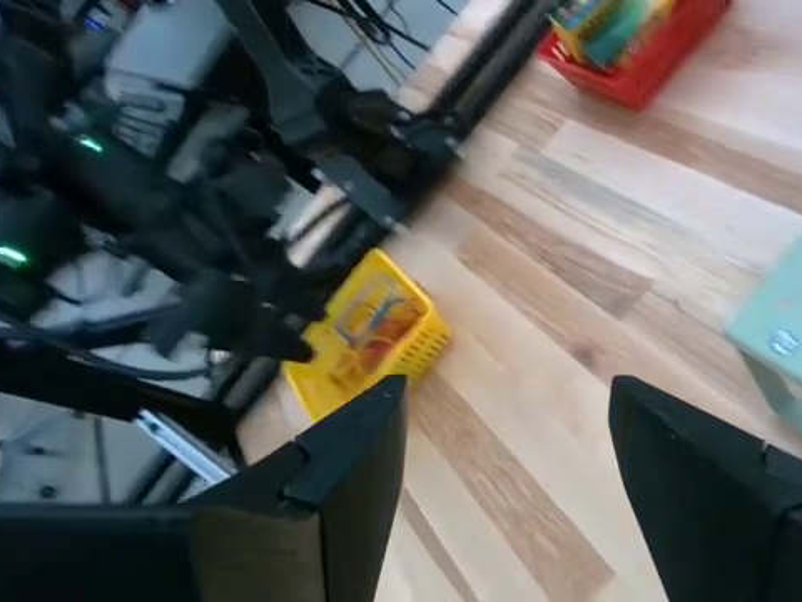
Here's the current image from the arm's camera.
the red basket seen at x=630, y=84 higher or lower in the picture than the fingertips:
higher
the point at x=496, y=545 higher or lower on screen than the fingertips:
lower
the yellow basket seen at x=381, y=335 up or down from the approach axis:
down
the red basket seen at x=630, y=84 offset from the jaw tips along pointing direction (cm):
39.0
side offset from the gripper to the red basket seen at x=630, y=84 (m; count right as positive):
+0.132
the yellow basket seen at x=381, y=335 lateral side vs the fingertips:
left
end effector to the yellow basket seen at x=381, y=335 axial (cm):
38.9
